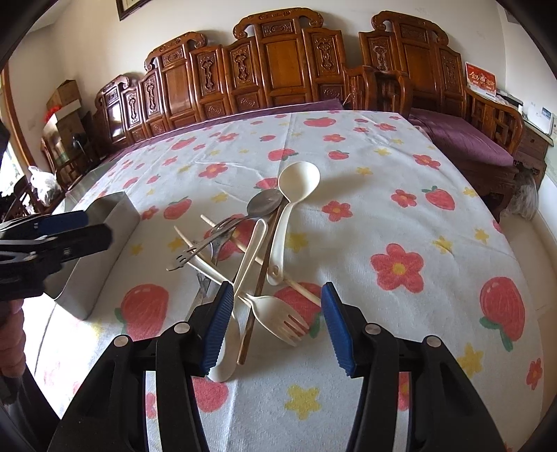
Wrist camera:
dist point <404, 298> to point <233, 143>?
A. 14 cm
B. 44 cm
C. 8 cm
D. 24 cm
B
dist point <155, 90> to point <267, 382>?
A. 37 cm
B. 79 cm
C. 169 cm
C
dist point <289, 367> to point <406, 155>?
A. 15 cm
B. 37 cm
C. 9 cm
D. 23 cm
B
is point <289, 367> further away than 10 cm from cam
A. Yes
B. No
A
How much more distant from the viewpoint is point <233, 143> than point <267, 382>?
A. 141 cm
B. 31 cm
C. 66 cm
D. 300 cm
B
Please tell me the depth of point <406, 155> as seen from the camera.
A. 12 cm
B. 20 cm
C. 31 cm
C
